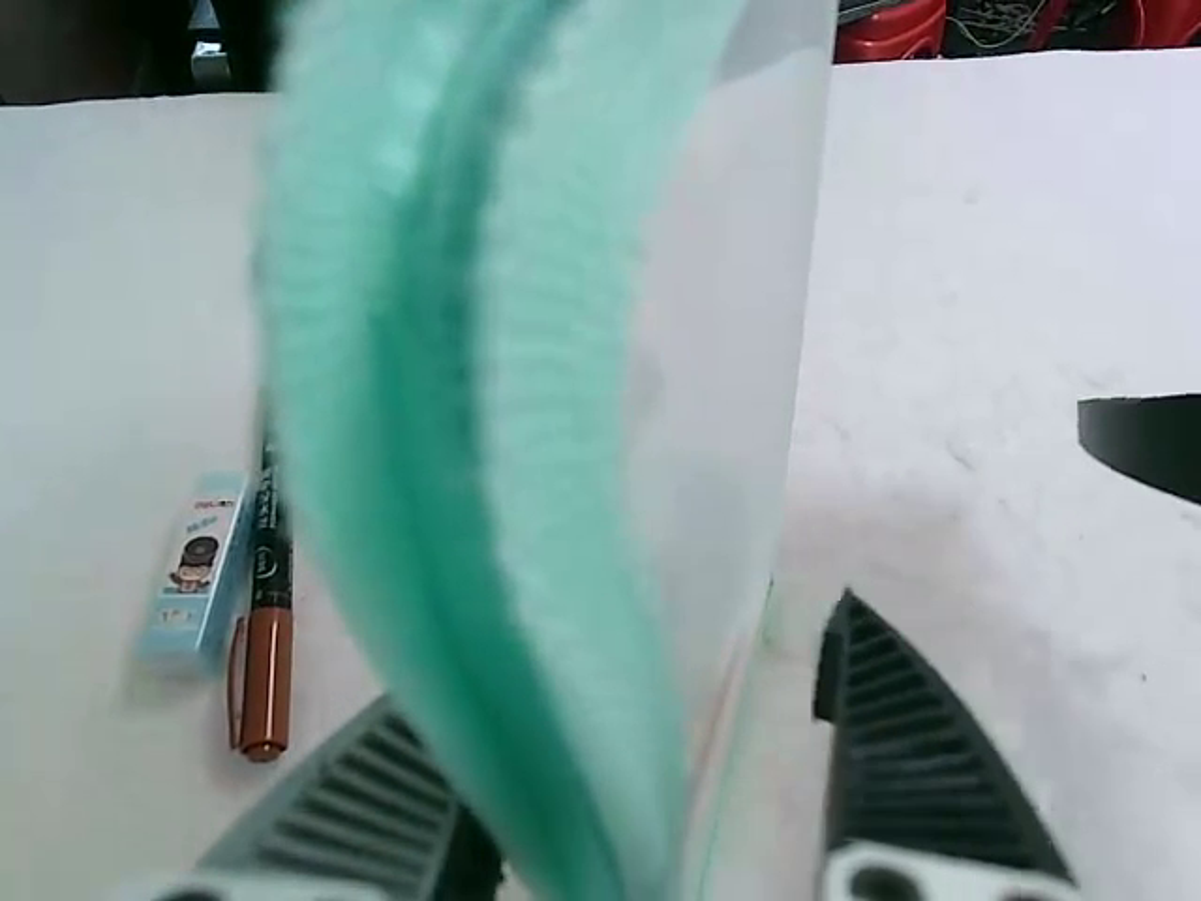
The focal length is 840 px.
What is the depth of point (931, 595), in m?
0.27
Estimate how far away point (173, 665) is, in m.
0.24
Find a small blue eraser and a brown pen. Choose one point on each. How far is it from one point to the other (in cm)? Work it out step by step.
Small blue eraser: at (201, 577), depth ≈ 24.4 cm
Brown pen: at (259, 723), depth ≈ 22.4 cm
Offset in the image plane ≈ 4.3 cm
Depth offset = 24.4 - 22.4 = 2.0 cm
Distance = √(offset in the image plane² + depth offset²) = √(4.3² + 2.0²) = 4.7 cm
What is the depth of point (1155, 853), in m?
0.22
